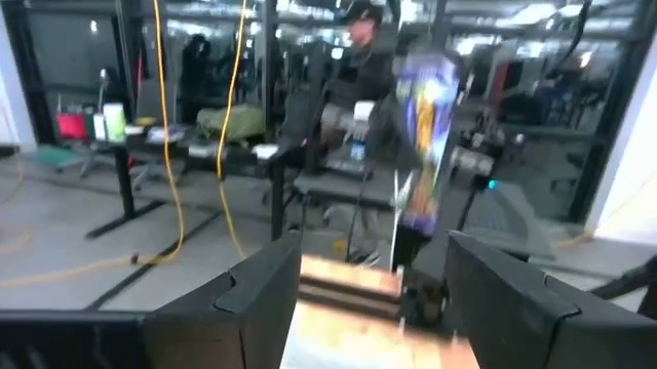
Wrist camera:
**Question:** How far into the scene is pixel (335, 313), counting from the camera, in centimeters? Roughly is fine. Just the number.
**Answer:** 72

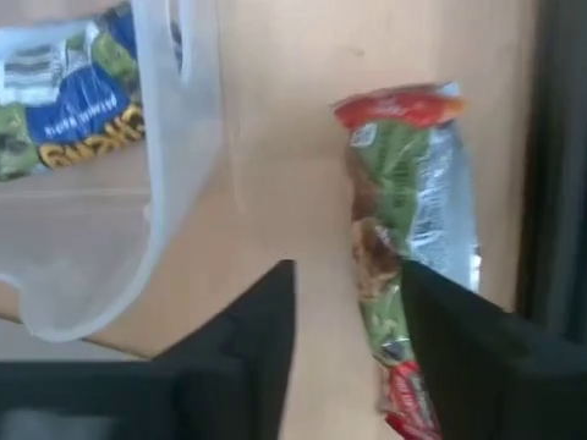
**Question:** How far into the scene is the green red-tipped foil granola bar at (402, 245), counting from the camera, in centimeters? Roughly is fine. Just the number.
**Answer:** 11

